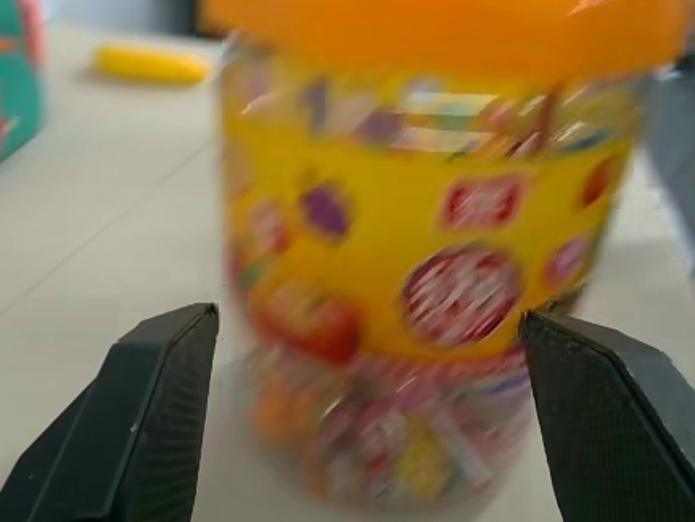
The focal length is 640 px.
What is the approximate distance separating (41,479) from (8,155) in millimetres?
487

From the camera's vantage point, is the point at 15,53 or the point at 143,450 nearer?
the point at 143,450

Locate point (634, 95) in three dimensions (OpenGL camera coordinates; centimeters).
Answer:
(7.3, 4.2, -16.6)

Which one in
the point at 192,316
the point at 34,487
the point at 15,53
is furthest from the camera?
the point at 15,53

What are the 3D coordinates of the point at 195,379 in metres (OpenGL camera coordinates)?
(-0.021, -0.016, -0.085)

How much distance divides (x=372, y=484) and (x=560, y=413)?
159 millimetres

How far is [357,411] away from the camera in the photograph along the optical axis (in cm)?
21.5

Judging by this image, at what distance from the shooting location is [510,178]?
16.3 centimetres

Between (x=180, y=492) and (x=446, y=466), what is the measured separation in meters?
0.171

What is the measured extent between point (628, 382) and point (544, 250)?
0.110m

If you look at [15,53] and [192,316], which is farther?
[15,53]

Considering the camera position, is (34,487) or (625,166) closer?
(34,487)

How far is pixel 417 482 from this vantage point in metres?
0.233

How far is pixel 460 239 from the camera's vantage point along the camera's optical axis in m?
0.172

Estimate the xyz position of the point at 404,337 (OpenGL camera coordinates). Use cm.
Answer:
(1.7, -2.3, -19.0)

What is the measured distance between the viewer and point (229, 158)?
20.2 centimetres

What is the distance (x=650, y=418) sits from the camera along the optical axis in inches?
2.64

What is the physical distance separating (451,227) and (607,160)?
0.046 meters

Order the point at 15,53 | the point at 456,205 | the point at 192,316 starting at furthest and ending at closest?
1. the point at 15,53
2. the point at 456,205
3. the point at 192,316

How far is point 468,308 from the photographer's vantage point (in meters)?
0.183

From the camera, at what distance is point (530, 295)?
18.6cm

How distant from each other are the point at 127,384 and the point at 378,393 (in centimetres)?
14.5

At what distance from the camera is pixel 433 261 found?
17.5 centimetres
